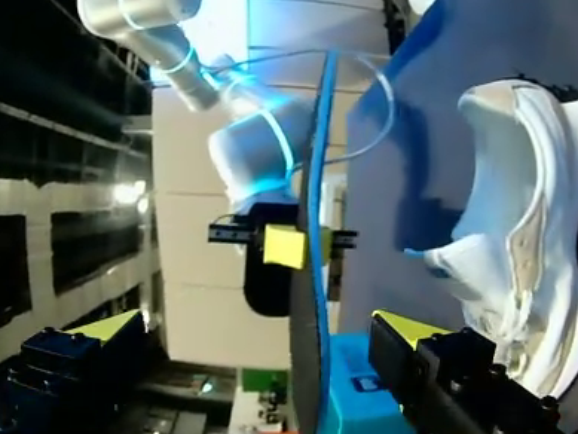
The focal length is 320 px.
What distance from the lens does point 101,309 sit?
5.624 m

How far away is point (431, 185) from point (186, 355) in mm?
2700

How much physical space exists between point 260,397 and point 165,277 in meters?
4.867

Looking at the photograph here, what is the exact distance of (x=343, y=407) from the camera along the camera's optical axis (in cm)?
41.2

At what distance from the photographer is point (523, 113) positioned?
158 millimetres

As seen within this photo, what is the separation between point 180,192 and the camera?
223.7 cm

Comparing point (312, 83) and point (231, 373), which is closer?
point (312, 83)

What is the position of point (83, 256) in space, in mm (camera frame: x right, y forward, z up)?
(-3844, 5006, -809)

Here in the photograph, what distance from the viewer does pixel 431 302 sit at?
445 millimetres

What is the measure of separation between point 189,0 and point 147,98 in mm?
7102

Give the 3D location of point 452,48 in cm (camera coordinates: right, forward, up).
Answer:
(24.6, 36.6, 23.9)

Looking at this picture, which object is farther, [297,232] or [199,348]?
[199,348]

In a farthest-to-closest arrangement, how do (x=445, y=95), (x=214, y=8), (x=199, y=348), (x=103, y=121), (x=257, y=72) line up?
(x=103, y=121), (x=199, y=348), (x=257, y=72), (x=214, y=8), (x=445, y=95)

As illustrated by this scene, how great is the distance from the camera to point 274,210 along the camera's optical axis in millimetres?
294

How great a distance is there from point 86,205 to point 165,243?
389.6 cm

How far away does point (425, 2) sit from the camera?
137.5 centimetres

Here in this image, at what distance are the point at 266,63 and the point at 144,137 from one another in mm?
5186

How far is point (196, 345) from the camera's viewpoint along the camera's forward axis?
252.5 centimetres

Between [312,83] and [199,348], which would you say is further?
[199,348]

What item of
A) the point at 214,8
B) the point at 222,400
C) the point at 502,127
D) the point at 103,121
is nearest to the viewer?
the point at 502,127

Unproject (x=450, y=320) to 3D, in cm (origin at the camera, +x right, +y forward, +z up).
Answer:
(22.9, 38.3, -14.6)

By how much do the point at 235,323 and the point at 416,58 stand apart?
242.7 cm

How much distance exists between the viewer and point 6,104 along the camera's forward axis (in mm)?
2754
